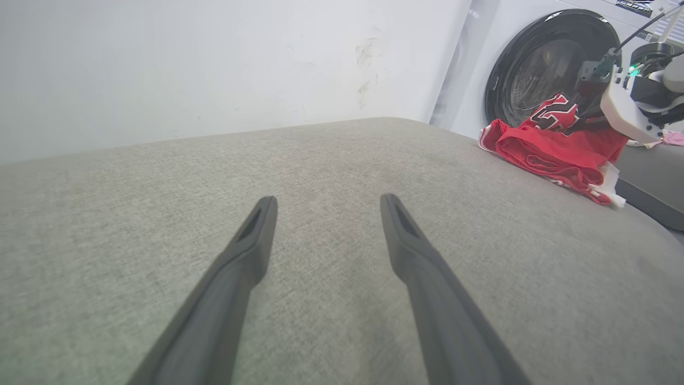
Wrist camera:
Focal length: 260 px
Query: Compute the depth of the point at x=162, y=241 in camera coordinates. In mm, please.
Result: roughly 128 mm
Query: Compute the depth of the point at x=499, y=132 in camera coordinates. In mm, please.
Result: roughly 386 mm
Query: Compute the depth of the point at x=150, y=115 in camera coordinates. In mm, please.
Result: roughly 387 mm
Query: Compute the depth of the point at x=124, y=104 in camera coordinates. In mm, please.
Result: roughly 358 mm
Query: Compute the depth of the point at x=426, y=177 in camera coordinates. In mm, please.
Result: roughly 244 mm
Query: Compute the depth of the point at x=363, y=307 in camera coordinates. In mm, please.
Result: roughly 116 mm
